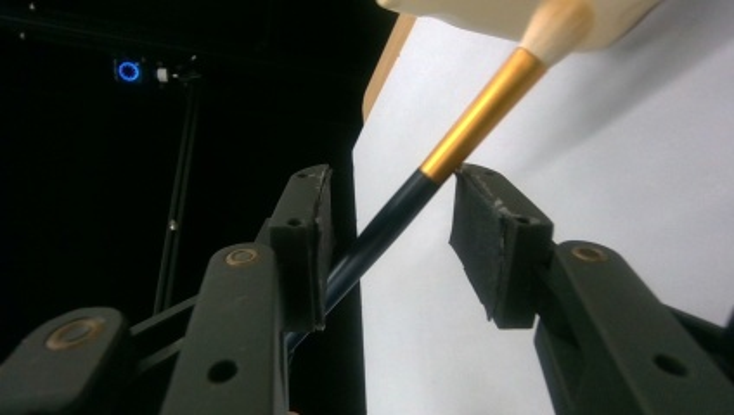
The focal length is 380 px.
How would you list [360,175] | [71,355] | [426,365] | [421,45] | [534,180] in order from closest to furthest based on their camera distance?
[71,355], [534,180], [426,365], [421,45], [360,175]

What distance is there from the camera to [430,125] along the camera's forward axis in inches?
13.79

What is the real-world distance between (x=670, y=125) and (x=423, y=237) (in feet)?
0.734

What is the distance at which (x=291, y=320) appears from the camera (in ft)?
0.278

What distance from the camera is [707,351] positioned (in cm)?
6.3

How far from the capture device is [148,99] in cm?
124.5

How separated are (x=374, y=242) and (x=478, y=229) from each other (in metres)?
0.038

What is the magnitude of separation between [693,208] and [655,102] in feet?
0.151

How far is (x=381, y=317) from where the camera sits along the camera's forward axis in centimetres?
44.5

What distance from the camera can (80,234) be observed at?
3.452ft

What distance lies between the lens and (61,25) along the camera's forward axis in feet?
3.686

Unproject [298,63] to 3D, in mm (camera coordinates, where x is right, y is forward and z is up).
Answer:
(-250, 1384, 532)

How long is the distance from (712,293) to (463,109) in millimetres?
202

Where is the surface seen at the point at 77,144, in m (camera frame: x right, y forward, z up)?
(-0.871, 1.123, 0.189)

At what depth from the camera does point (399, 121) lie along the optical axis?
42.6 cm

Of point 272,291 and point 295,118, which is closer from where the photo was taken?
point 272,291

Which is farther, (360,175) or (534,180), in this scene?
(360,175)
